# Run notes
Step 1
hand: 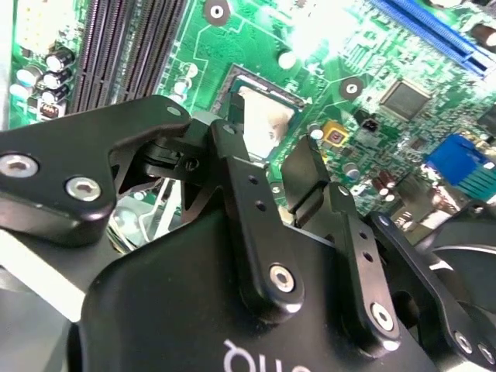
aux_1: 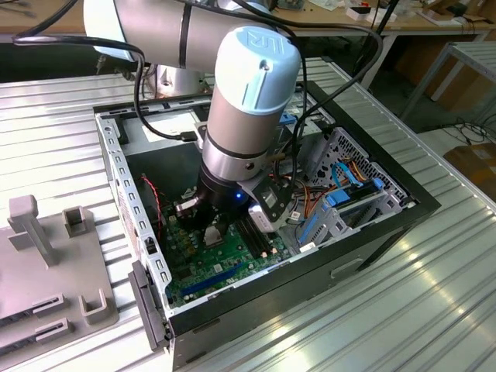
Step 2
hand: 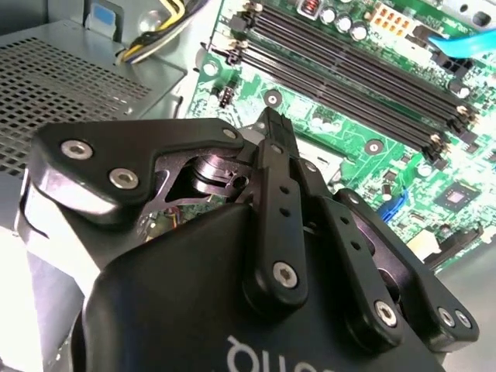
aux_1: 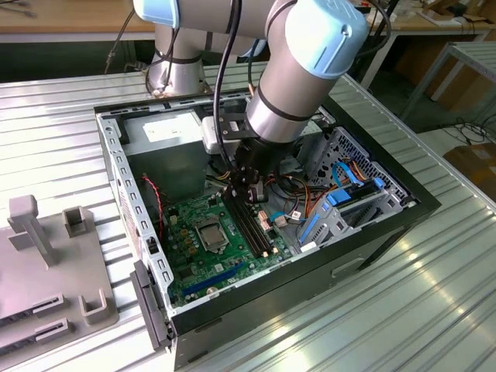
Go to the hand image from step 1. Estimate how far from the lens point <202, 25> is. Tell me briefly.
Around 13.8 cm.
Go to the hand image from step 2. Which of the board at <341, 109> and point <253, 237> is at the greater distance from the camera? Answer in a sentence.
The board at <341, 109> is deeper.
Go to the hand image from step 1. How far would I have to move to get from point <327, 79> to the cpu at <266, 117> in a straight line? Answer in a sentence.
My estimate is 3.6 cm.
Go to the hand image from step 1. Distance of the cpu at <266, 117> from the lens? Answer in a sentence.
The camera is 16.0 cm from the cpu at <266, 117>.
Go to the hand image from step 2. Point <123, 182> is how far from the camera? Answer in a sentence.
It's 7.4 cm away.
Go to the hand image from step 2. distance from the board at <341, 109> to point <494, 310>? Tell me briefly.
20.5 cm
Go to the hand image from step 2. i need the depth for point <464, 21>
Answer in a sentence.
I'd say 15.8 cm.
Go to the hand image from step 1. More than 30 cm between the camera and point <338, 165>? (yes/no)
no
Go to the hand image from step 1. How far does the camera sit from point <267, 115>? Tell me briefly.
Close to 15.9 cm.
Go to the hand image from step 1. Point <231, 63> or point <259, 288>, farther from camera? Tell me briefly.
Probably point <231, 63>.
